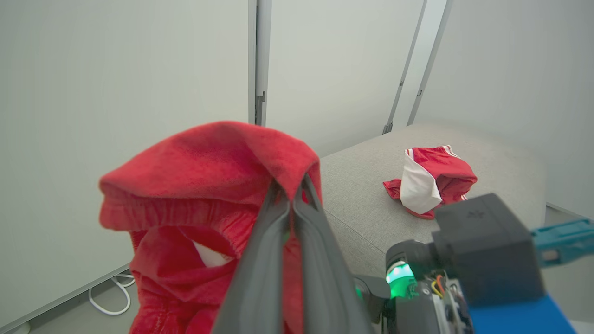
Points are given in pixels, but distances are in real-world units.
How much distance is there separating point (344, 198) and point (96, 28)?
1.950ft

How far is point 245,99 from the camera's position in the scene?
697 millimetres

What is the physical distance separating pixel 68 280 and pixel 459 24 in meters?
1.802

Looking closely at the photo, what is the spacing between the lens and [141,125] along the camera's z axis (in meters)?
0.514

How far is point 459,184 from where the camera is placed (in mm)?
421

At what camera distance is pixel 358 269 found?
0.433 metres

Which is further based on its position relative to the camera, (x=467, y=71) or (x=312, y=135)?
(x=467, y=71)

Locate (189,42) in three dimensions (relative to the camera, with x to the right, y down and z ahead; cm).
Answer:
(-25.1, -27.6, 52.1)

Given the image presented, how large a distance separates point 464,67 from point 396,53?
35.9 cm

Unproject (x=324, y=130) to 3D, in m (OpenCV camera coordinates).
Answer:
(0.130, -0.143, 1.066)

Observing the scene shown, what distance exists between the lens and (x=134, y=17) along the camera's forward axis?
0.429m

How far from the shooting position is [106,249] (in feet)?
1.835

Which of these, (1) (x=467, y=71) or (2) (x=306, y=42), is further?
(1) (x=467, y=71)

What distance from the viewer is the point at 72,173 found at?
452 mm

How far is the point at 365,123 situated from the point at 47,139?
1.280 m

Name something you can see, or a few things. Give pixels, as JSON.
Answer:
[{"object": "red garment", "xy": [209, 163]}]

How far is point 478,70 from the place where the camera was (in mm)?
1112

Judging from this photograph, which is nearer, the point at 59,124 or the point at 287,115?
the point at 59,124
